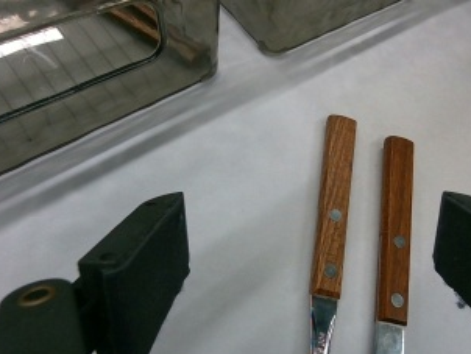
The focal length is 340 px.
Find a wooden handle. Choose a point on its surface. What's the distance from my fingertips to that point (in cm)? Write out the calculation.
Where the fingertips would meet: pixel (314, 209), depth ≈ 11.4 cm
Wooden handle: pixel (342, 125), depth ≈ 18.4 cm
Forward = object depth − fingertip depth = 18.4 − 11.4 = 7.0 cm
Right of the fingertips ≈ 2.1 cm
Down from the fingertips ≈ -4.1 cm
Distance = √(forward² + right² + down²) = √(7.0² + 2.1² + (-4.1)²) = 8.4 cm
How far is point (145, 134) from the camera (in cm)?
17.1
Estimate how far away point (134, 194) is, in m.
0.157
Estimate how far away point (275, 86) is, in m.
0.201
